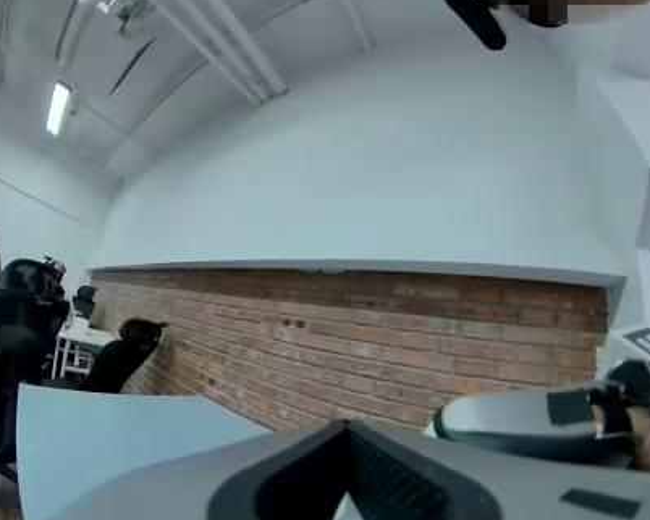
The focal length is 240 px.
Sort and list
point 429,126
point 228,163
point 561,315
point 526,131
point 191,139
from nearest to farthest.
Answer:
1. point 561,315
2. point 526,131
3. point 429,126
4. point 228,163
5. point 191,139

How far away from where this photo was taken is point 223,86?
1983 millimetres

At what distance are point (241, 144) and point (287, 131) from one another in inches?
16.03

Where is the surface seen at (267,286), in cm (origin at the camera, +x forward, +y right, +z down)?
(111.5, -26.6, 11.9)

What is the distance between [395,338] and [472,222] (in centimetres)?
43.9

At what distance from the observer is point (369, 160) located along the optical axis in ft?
3.108

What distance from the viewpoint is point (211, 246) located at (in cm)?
124.3

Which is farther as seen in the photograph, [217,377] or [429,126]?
[217,377]

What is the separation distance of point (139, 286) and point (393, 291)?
7.154 feet

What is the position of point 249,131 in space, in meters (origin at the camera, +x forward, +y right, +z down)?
(1.616, -0.521, -0.893)

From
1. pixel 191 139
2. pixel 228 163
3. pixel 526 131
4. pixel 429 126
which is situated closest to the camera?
pixel 526 131

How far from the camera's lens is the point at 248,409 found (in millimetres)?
894

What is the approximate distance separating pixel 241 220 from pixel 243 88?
1173mm

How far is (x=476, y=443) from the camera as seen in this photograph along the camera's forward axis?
0.254 feet

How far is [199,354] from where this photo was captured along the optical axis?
1173mm

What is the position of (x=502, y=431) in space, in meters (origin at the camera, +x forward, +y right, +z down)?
(0.073, 0.077, 0.073)

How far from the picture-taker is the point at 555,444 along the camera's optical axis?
0.189ft

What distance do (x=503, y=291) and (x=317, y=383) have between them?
0.706m

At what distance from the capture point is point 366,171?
0.928 meters

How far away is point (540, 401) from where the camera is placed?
0.249ft

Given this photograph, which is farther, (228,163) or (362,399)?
(228,163)

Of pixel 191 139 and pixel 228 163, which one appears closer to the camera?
pixel 228 163

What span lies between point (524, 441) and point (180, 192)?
7.237 feet
